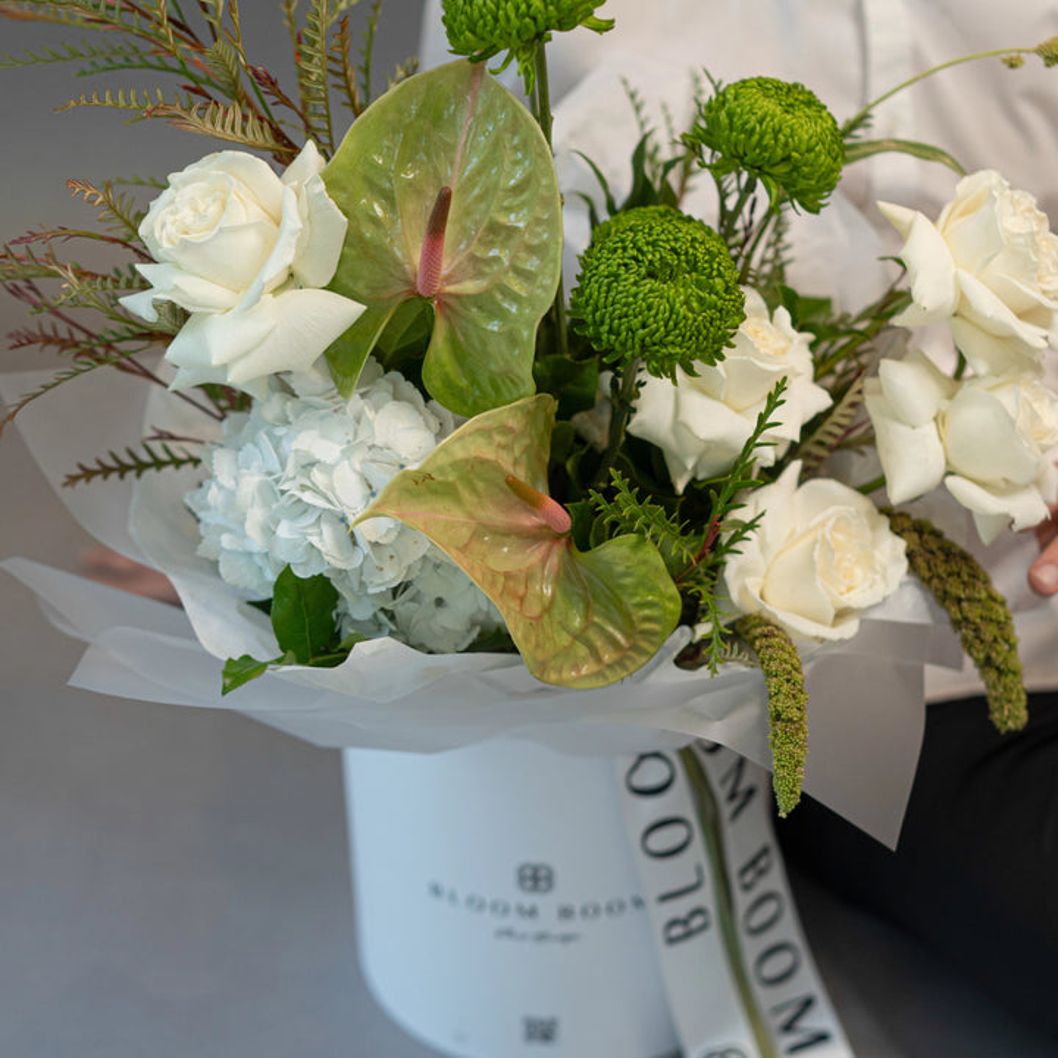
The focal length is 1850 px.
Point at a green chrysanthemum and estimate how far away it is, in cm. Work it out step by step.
Position in the image: (657, 291)
Endpoints: (589, 246), (731, 340)
Apparent size = √((731 - 589)² + (340 - 246)²) = 170 px
Real size ≈ 6.5 cm
Depth = focal length · real size / apparent size = 1850 · 6.5 / 170 = 70.7 cm
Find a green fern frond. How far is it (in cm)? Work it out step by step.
Position in the image: (225, 125)
Endpoints: (152, 106), (296, 147)
Apparent size = √((296 - 152)² + (147 - 106)²) = 150 px
Real size ≈ 5.9 cm
Depth = focal length · real size / apparent size = 1850 · 5.9 / 150 = 72.8 cm
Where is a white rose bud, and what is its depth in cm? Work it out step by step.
Position in the image: (246, 269)
Endpoints: (246, 390), (249, 155)
Apparent size = √((249 - 246)² + (390 - 155)²) = 235 px
Real size ≈ 9.0 cm
Depth = focal length · real size / apparent size = 1850 · 9.0 / 235 = 70.9 cm
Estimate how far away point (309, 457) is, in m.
0.748
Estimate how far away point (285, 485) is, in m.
0.751
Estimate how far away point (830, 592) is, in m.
0.786
